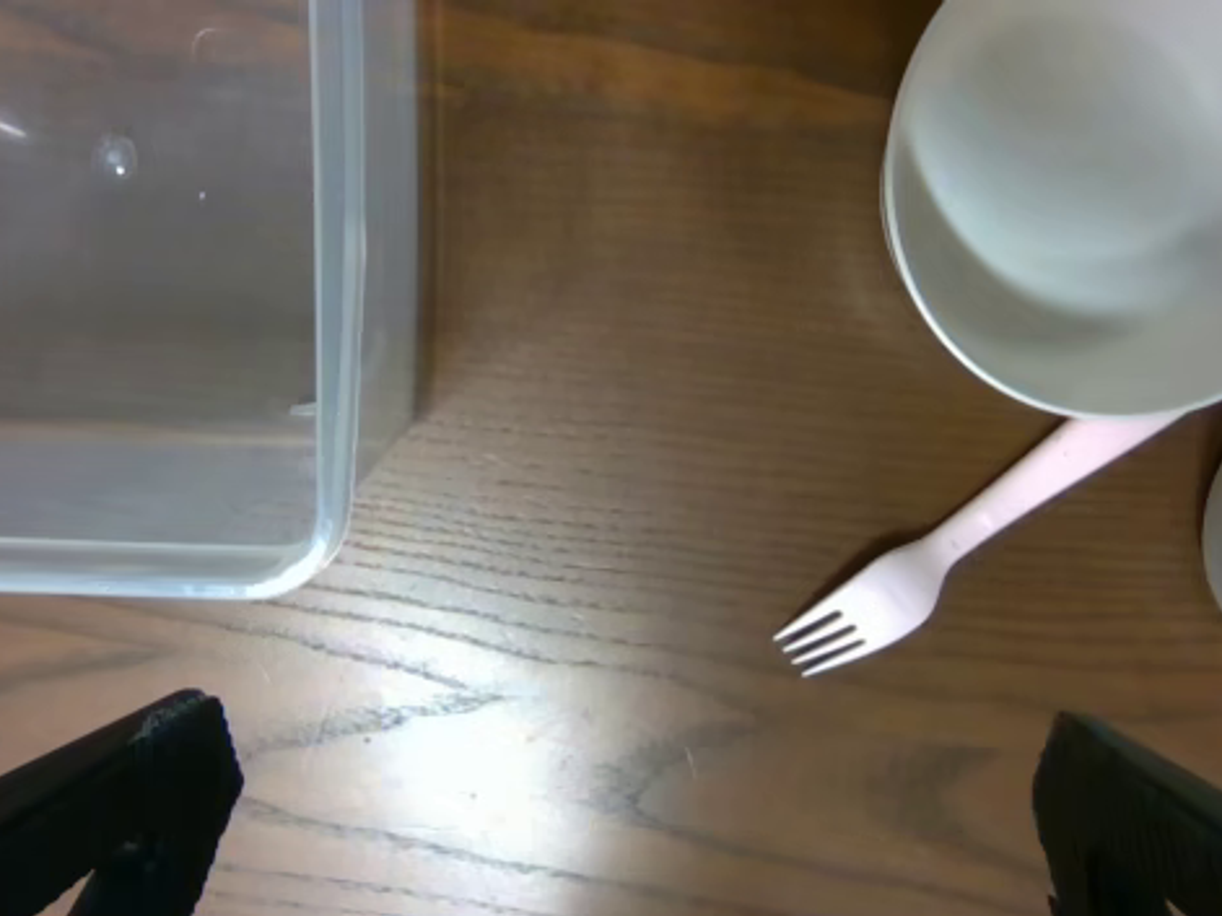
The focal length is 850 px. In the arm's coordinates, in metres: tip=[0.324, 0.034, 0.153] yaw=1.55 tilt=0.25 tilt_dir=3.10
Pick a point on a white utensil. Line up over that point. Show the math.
White utensil: pixel (880, 605)
Where the gripper would land: (623, 480)
Gap right in the picture ≈ 0.078 m
Gap up in the picture ≈ -0.037 m
Picture right, in the arm's axes = (cos(yaw), sin(yaw)) = (cos(1.55), sin(1.55)) = (0.021, 1.000)
Picture up, in the arm's axes = (-sin(yaw), cos(yaw)) = (-1.000, 0.021)
Move = gap right × picture right + gap up × picture up = 0.078 × (0.021, 1.000) + (-0.037) × (-1.000, 0.021) = (0.039, 0.077) m
New position = tip + move = (0.324, 0.034) + (0.039, 0.077) = (0.363, 0.111) m
Distance to move = √(0.039² + 0.077²) = 0.086 m
Lined up before moving (within 0.02 m)? 0.086 ≥ 0.02, so no
